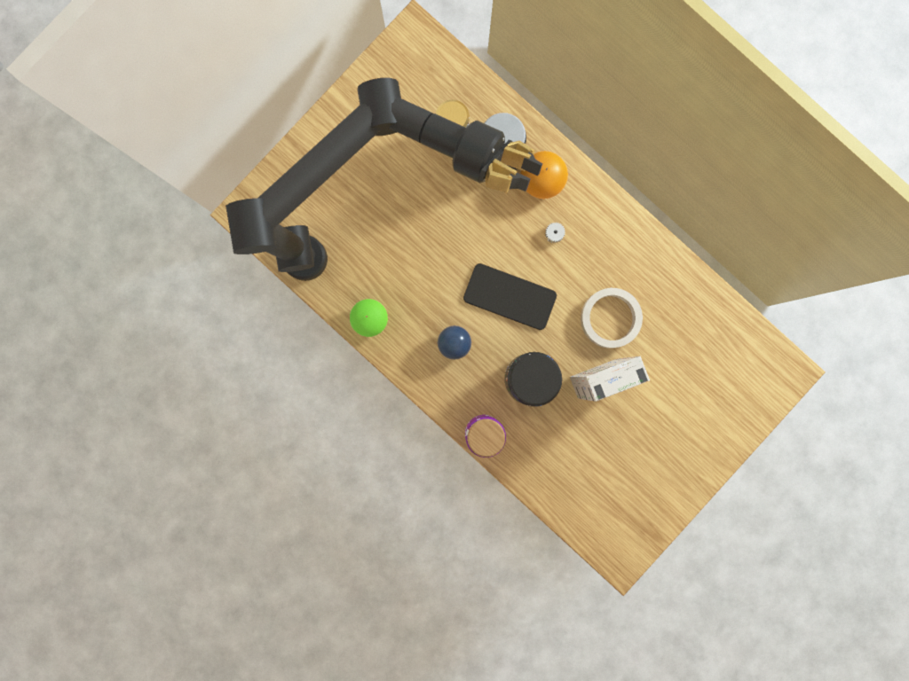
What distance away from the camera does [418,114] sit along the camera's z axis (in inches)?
46.11

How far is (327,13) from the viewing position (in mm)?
1559

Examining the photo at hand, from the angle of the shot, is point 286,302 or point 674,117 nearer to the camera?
point 674,117

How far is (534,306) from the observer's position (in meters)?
1.483

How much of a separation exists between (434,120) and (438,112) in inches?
8.33

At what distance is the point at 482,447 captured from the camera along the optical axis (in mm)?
1366

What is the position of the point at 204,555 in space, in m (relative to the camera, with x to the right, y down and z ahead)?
(-0.626, 0.539, 2.217)

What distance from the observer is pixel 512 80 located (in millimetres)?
2269

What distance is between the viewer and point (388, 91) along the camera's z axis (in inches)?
46.36

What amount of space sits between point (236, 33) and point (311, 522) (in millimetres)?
1274

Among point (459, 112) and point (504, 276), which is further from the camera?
point (504, 276)

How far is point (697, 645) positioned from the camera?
221.0 cm

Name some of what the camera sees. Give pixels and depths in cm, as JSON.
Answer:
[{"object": "box", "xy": [609, 379], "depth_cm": 129.9}]

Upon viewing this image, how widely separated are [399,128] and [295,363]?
1.158 meters

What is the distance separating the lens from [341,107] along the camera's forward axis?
1.505 meters

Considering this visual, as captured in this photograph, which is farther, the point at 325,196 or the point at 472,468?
the point at 472,468

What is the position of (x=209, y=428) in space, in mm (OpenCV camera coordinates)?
(-616, 223, 2231)

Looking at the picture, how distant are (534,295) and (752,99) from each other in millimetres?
482
